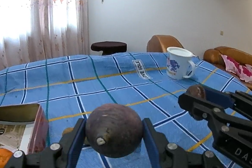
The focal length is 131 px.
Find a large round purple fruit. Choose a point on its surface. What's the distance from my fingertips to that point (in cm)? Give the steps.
Where the fingertips would meet: at (113, 121), depth ≈ 13.1 cm
Large round purple fruit: at (114, 133), depth ≈ 9.1 cm
Ahead = object depth - fingertip depth = 9.1 - 13.1 = -4.0 cm
Right of the fingertips ≈ 0.1 cm
Down from the fingertips ≈ -0.2 cm
Straight-line distance = √(ahead² + right² + down²) = √((-4.0)² + 0.1² + (-0.2)²) = 4.0 cm
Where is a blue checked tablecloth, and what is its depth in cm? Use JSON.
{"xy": [96, 80], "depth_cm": 39.3}
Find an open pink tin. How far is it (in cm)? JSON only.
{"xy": [40, 126], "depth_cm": 17.9}
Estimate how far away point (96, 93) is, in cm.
32.9
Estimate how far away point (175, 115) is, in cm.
24.7
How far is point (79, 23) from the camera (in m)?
1.982
